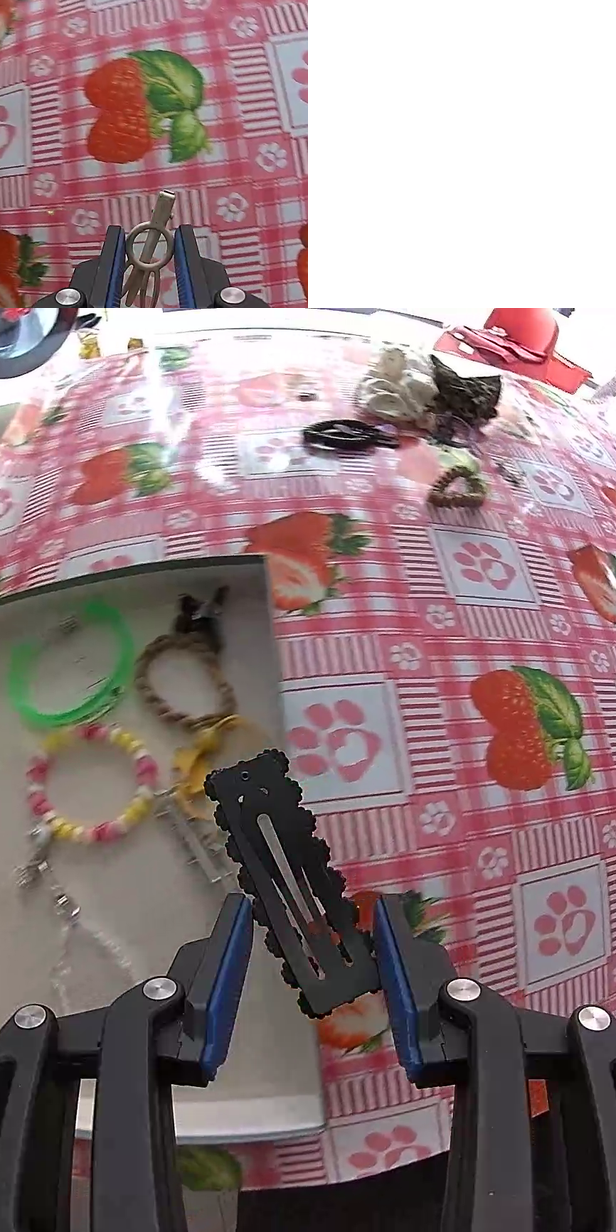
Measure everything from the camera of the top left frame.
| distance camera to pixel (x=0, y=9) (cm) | 25.9 |
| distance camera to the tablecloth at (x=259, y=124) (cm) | 19.9 |
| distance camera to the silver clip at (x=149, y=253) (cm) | 12.4 |
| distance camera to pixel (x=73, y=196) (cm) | 21.7 |
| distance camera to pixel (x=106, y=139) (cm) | 21.7 |
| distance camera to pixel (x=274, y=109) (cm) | 19.8 |
